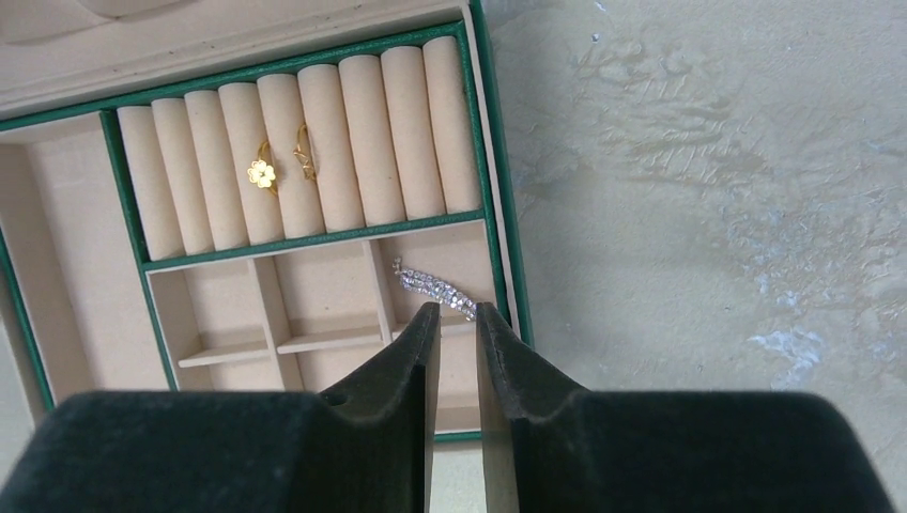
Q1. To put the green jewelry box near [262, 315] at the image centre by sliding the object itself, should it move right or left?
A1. right

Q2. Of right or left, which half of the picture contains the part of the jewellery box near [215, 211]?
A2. left

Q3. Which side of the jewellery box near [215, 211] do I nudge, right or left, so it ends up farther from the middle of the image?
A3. right

